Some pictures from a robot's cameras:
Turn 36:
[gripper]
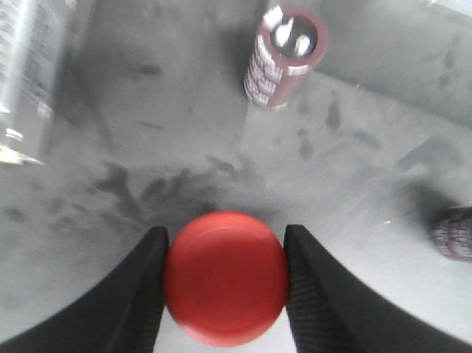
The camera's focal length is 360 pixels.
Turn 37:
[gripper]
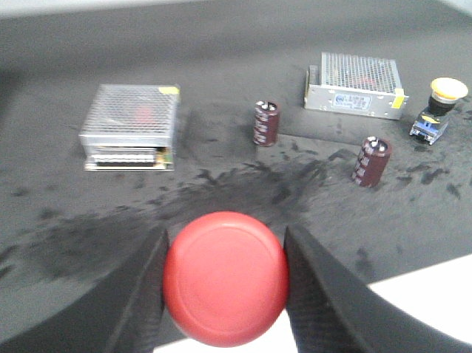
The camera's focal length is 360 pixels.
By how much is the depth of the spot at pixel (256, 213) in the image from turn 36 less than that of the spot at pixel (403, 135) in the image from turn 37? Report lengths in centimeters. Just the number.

27.3

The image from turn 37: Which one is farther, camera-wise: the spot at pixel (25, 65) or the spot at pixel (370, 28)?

spot at pixel (370, 28)

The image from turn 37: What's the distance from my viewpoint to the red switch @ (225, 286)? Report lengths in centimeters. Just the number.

9.0

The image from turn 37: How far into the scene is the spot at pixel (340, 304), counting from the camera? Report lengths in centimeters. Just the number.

7.3

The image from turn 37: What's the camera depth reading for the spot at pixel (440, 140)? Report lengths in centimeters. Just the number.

48.1

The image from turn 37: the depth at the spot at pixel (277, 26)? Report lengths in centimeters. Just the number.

73.6

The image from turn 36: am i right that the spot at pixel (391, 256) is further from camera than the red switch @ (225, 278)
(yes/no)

yes

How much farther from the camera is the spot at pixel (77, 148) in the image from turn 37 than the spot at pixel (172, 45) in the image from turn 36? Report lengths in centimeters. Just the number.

22.4

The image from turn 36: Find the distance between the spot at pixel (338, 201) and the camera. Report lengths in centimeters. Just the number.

21.9

